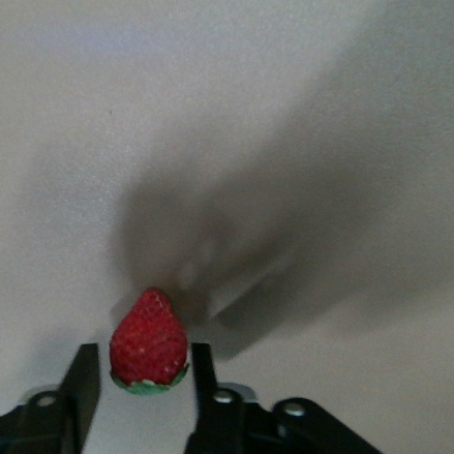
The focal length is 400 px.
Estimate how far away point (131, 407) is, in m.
0.178
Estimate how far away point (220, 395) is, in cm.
11.6
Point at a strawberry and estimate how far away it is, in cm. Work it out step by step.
Pixel: (149, 341)
Opposite edges: (148, 289), (148, 393)
Span in the image = 393 − 289 = 104 px
True span ≈ 3.6 cm
Distance from the camera = focal length × true span / span in the image = 400 × 3.6 / 104 = 13.8 cm
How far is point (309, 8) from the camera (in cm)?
10.9
